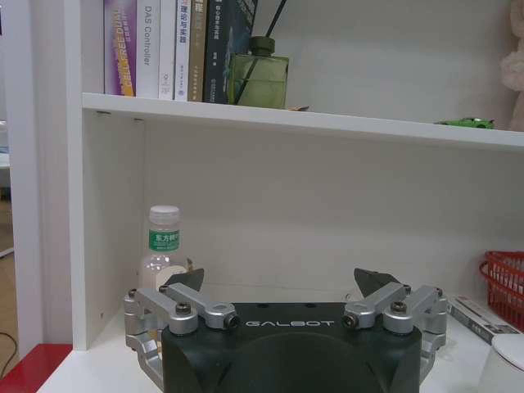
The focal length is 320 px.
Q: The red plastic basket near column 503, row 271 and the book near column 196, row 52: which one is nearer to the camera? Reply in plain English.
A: The book.
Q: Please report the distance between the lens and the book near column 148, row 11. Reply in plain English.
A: Maybe 42.3 centimeters.
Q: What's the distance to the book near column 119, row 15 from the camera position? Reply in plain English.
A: Looks like 42.4 centimeters.
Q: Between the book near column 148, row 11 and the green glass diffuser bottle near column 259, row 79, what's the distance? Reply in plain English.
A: Roughly 17.5 centimeters in a straight line.
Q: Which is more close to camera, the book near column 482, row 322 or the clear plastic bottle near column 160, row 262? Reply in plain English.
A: The clear plastic bottle, by the look of it.
